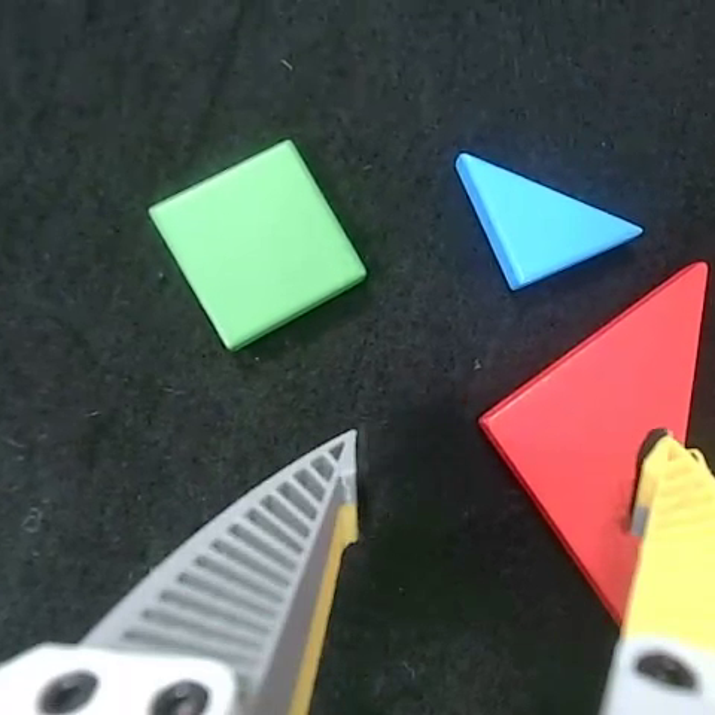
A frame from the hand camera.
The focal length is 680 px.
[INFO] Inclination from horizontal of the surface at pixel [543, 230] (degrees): 1
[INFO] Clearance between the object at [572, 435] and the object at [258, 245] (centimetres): 4.1
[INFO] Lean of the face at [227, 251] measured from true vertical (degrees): 89
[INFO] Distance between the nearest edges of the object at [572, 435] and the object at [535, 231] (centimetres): 1.3
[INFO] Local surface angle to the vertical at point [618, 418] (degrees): 89
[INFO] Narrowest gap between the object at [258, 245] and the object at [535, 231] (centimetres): 3.0
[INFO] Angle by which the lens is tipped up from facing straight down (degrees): 6
